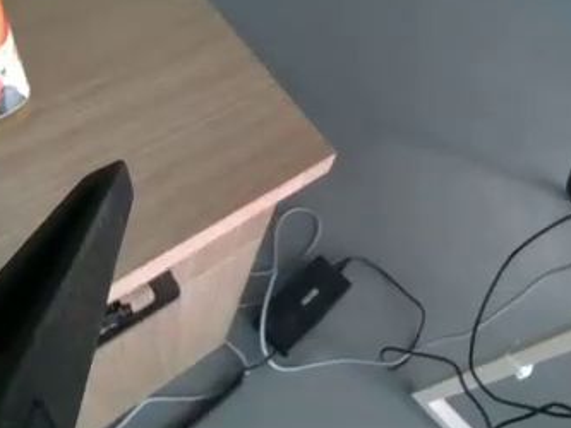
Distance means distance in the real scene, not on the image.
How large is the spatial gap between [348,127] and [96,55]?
1.05 metres

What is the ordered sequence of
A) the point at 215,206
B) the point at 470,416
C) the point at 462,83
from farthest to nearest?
the point at 462,83, the point at 470,416, the point at 215,206

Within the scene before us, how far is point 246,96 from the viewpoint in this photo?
1.479 feet

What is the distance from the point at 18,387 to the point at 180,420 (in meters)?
1.03

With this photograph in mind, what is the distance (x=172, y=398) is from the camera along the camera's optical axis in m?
1.04

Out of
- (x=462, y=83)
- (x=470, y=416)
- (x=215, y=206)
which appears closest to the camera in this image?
(x=215, y=206)

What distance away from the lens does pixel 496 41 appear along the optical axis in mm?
1704

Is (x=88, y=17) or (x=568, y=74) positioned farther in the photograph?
(x=568, y=74)

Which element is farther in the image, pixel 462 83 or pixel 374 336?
pixel 462 83

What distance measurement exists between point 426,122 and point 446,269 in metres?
0.43

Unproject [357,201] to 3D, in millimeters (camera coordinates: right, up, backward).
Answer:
(174, 33, -1329)

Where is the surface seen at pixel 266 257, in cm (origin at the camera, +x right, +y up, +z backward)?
(-3.9, -9.3, -121.4)

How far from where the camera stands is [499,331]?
1.24m

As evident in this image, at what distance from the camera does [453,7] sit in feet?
5.72

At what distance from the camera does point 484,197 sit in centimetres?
140.9

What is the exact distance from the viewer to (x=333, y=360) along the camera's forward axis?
44.76 inches

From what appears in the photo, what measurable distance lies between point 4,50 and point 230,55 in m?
0.18

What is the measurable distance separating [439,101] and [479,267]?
1.641 feet

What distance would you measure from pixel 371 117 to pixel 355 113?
0.139ft

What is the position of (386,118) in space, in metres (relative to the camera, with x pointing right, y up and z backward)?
(0.271, 0.255, -1.471)

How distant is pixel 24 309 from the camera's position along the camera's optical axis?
0.08 meters

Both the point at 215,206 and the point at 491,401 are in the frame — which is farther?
the point at 491,401

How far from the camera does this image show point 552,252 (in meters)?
1.37
